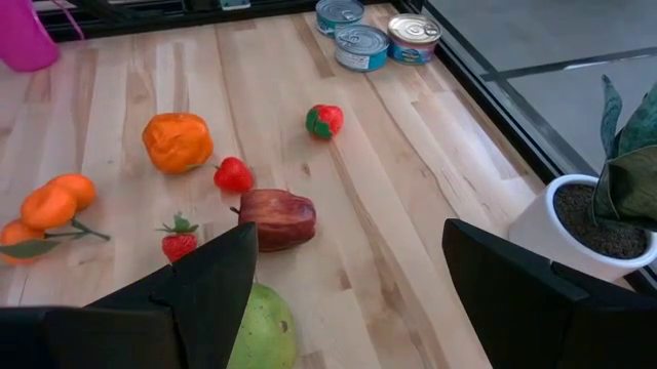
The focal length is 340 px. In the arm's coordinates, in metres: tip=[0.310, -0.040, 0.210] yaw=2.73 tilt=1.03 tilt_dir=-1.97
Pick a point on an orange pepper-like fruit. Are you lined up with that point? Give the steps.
Orange pepper-like fruit: pixel (177, 138)
Spot straight below the gripper: (342, 365)
Gap right in the picture ~ -0.174 m
Gap up in the picture ~ 0.204 m
Picture right, in the arm's axes = (cos(yaw), sin(yaw)) = (cos(2.73), sin(2.73)) = (-0.916, 0.400)
Picture up, in the arm's axes = (-sin(yaw), cos(yaw)) = (-0.400, -0.916)
Move = gap right * picture right + gap up * picture up = -0.174 * (-0.916, 0.400) + 0.204 * (-0.400, -0.916) = (0.078, -0.256) m
Goal = tip + move = (0.310, -0.040) + (0.078, -0.256) = (0.388, -0.296) m
Distance to move = sqrt(0.078**2 + (-0.256)**2) = 0.268 m
Lined up (within 0.02 m)? 0.268 >= 0.02, so no
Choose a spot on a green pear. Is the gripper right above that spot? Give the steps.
Green pear: pixel (265, 342)
Spot straight below the gripper: (342, 365)
Gap right in the picture ~ -0.056 m
Gap up in the picture ~ 0.003 m
Picture right, in the arm's axes = (cos(yaw), sin(yaw)) = (cos(2.73), sin(2.73)) = (-0.916, 0.400)
Picture up, in the arm's axes = (-sin(yaw), cos(yaw)) = (-0.400, -0.916)
Move = gap right * picture right + gap up * picture up = -0.056 * (-0.916, 0.400) + 0.003 * (-0.400, -0.916) = (0.050, -0.025) m
Goal = tip + move = (0.310, -0.040) + (0.050, -0.025) = (0.360, -0.065) m
Distance to move = sqrt(0.050**2 + (-0.025)**2) = 0.056 m
Lined up (within 0.02 m)? 0.056 >= 0.02, so no
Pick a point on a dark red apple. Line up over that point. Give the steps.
Dark red apple: pixel (281, 213)
Spot straight below the gripper: (342, 365)
Gap right in the picture ~ -0.054 m
Gap up in the picture ~ 0.115 m
Picture right, in the arm's axes = (cos(yaw), sin(yaw)) = (cos(2.73), sin(2.73)) = (-0.916, 0.400)
Picture up, in the arm's axes = (-sin(yaw), cos(yaw)) = (-0.400, -0.916)
Move = gap right * picture right + gap up * picture up = -0.054 * (-0.916, 0.400) + 0.115 * (-0.400, -0.916) = (0.003, -0.127) m
Goal = tip + move = (0.310, -0.040) + (0.003, -0.127) = (0.313, -0.167) m
Distance to move = sqrt(0.003**2 + (-0.127)**2) = 0.127 m
Already lined up (within 0.02 m)? 0.127 >= 0.02, so no
